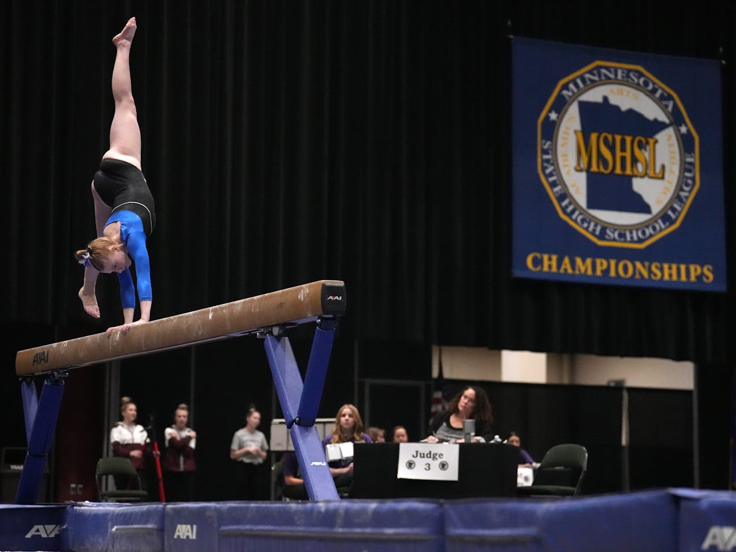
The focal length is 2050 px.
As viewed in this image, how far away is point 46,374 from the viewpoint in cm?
1228

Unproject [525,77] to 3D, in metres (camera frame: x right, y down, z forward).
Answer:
(1.84, -2.32, 23.90)

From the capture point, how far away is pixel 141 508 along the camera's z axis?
893cm

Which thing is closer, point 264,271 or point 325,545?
point 325,545

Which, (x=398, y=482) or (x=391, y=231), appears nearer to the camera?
(x=398, y=482)

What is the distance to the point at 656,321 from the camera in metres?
24.7

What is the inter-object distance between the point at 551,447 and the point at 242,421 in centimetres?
452

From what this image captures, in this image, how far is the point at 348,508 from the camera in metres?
6.59

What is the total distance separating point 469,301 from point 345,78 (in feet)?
9.69

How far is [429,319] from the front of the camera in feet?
75.6

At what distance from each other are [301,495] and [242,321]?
6.73m

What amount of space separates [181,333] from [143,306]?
0.91m

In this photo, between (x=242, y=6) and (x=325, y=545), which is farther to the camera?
(x=242, y=6)

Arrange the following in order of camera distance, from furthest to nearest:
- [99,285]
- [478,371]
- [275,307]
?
1. [478,371]
2. [99,285]
3. [275,307]

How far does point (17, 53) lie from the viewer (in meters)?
20.0

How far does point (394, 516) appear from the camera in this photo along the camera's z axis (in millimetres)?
6256

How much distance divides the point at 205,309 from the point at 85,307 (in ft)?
7.16

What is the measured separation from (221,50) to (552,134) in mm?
4451

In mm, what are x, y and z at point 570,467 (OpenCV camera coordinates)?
(1831, 1737, 18497)

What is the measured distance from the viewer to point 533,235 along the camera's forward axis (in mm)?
23505

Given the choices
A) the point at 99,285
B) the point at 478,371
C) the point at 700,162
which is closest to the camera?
the point at 99,285

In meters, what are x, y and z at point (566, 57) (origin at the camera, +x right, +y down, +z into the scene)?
(2.37, -2.61, 24.40)

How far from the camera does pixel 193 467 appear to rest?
20.5 meters
